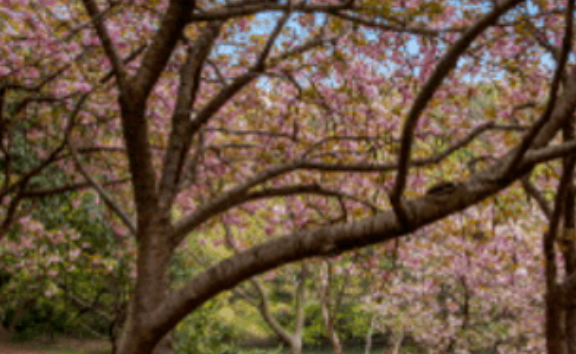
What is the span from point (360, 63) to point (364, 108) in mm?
499

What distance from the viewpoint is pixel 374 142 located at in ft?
20.2

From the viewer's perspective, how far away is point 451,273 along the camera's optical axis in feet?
46.7

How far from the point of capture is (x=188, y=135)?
6078 millimetres

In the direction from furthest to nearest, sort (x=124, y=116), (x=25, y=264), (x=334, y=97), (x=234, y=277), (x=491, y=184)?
(x=25, y=264) → (x=334, y=97) → (x=124, y=116) → (x=234, y=277) → (x=491, y=184)

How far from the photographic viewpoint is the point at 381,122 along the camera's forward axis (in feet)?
25.7

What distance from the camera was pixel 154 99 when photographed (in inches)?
350

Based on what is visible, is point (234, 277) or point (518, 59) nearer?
point (234, 277)

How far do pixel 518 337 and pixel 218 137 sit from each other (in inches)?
323

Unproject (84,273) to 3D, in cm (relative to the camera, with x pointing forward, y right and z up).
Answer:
(1736, -417, -198)

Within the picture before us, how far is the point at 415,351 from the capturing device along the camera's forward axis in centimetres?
1782

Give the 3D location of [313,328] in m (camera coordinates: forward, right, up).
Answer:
(24.53, 0.80, -4.50)

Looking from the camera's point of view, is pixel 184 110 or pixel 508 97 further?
pixel 508 97

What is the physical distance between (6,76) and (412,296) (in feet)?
29.6

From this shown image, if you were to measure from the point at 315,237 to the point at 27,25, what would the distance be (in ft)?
19.3

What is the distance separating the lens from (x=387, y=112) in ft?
24.7

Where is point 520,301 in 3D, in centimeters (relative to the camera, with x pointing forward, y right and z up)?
(1431, 413, -222)

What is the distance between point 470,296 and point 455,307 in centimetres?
39

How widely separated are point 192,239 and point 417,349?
5537mm

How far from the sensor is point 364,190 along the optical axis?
801 centimetres

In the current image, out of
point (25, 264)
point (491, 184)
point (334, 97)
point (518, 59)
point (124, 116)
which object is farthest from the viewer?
point (25, 264)

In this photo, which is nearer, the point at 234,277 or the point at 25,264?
the point at 234,277

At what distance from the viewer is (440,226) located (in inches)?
333
